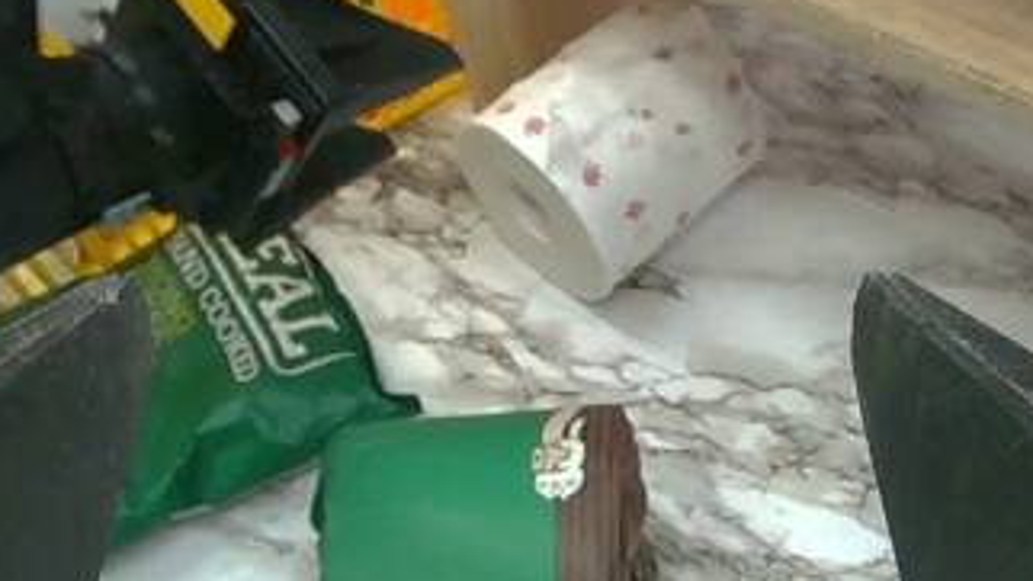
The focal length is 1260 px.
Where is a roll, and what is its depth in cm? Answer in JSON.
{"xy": [604, 152], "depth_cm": 57.6}
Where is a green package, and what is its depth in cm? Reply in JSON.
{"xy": [489, 569], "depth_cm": 44.1}
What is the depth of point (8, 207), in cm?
39.2
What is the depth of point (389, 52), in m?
0.471
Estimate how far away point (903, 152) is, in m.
0.678
